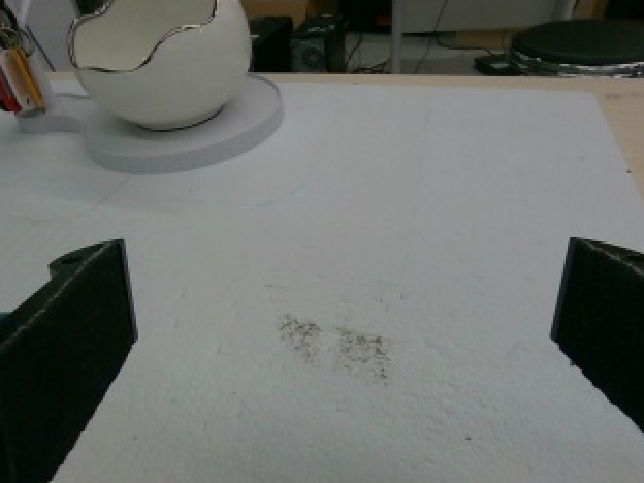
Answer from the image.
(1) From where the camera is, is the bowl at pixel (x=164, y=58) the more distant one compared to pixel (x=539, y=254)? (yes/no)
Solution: Yes.
